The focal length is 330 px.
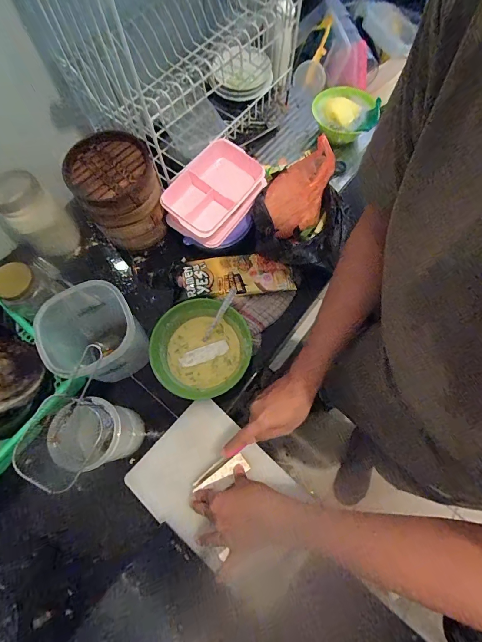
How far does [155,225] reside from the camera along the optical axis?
658 mm

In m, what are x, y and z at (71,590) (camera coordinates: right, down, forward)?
(-0.261, 0.413, 0.547)

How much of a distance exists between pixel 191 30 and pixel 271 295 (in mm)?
684

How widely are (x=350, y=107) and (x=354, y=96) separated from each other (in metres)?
0.03

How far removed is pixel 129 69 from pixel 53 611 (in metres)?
0.96

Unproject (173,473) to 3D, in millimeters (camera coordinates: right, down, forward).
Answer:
(-113, 252, 575)

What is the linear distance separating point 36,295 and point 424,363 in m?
0.59

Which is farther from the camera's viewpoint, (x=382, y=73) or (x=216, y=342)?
(x=382, y=73)

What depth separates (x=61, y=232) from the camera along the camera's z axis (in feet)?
2.20

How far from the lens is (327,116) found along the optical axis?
799mm

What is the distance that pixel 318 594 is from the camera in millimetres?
499

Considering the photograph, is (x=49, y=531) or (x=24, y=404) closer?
(x=24, y=404)

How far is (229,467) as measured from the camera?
0.55 meters

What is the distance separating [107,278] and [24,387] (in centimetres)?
25.1

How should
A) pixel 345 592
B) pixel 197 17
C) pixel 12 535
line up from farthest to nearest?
1. pixel 197 17
2. pixel 12 535
3. pixel 345 592

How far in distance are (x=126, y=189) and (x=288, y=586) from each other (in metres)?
0.66

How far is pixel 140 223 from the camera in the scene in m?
0.63

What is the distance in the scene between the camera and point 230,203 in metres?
0.69

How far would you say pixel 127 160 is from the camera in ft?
1.89

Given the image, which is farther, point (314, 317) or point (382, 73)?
point (382, 73)

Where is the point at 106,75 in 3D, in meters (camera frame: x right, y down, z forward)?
(-0.270, -0.497, 0.645)

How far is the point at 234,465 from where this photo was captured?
0.55m

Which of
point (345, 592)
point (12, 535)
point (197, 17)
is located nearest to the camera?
point (345, 592)
